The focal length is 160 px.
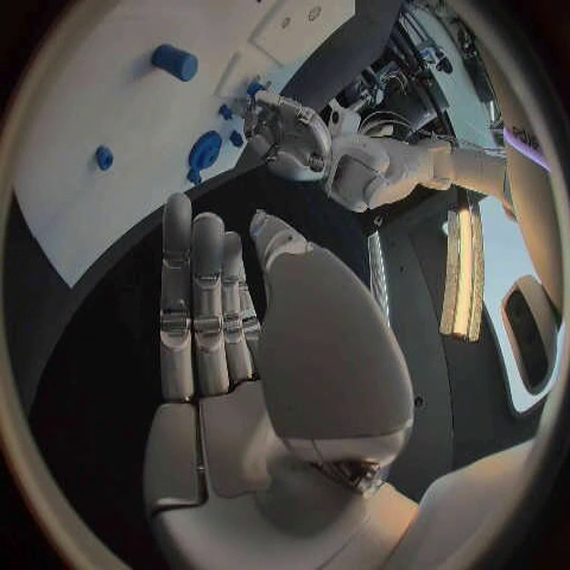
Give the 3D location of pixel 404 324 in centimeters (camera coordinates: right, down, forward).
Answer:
(134.0, 34.6, 141.9)

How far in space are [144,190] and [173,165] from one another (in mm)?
52

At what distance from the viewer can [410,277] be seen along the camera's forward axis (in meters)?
1.60

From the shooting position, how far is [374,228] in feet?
7.75

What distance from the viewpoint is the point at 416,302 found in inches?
55.82

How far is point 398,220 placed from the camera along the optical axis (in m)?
2.16

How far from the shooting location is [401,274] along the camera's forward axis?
1.71m

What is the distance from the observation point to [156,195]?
186 millimetres

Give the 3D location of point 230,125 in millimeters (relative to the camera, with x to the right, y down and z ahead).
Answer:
(-86, -221, 217)

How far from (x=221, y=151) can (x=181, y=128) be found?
5.38 inches

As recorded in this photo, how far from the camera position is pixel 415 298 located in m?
1.45

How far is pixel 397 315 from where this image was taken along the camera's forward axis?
1.53 meters

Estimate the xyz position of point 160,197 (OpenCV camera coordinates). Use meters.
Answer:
(-0.193, -0.113, 0.200)

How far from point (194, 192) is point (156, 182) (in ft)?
0.48

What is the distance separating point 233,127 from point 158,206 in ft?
0.56

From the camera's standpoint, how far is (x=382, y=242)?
7.241 feet

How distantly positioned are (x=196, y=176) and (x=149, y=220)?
0.349ft
